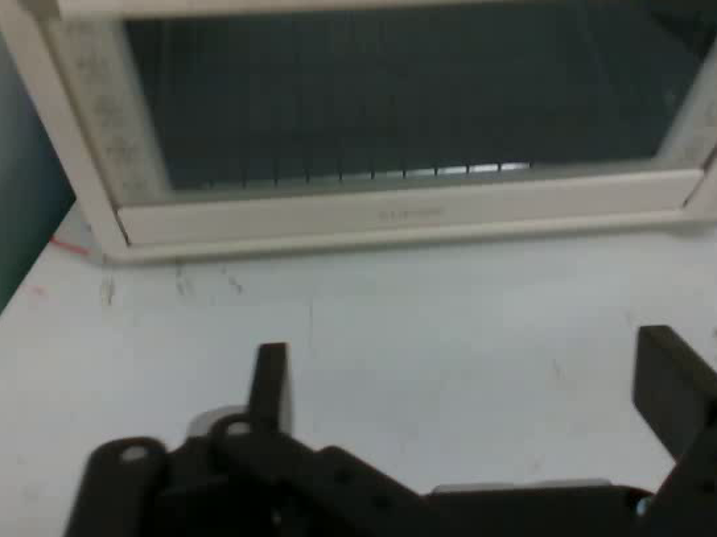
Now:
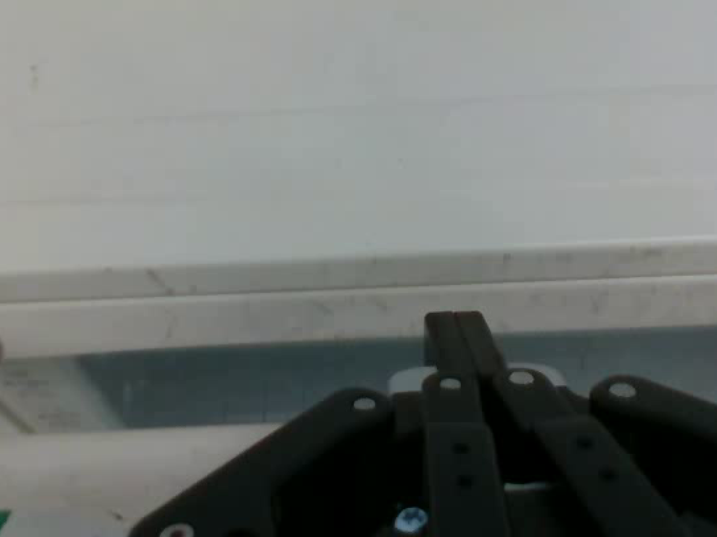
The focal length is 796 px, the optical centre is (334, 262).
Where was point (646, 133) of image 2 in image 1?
out of view
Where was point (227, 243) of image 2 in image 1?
out of view
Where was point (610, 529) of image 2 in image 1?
on the gripper
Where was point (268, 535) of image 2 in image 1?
on the gripper
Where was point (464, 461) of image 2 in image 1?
on the gripper
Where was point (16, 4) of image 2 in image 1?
out of view
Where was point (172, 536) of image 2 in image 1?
on the gripper
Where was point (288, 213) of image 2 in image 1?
out of view
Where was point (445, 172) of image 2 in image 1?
out of view
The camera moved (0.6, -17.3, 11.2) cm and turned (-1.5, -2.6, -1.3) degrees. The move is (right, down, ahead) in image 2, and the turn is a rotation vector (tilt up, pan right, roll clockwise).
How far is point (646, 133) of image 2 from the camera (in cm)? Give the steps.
Same point in image 1: out of view, so can't triangulate
Depth by eye ≈ 22.6 cm
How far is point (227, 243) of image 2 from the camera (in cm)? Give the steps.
Same point in image 1: out of view, so can't triangulate
Depth by eye ≈ 21.3 cm
